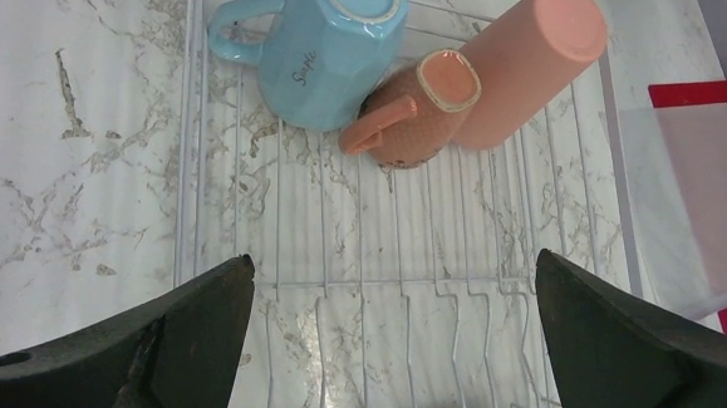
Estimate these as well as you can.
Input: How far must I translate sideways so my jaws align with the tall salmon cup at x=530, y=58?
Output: Right: 8.7 cm
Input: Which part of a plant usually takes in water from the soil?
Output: The roots
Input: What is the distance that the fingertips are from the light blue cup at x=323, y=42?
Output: 17.3 cm
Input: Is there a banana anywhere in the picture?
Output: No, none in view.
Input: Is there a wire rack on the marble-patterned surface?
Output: Yes, a wire rack is sitting on the marble-patterned surface.
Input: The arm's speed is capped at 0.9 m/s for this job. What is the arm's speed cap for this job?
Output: The arm's speed is capped at 0.9 m/s.
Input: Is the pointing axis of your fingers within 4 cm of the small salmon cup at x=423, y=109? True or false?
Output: False
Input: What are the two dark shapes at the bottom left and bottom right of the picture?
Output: The gripper's fingers
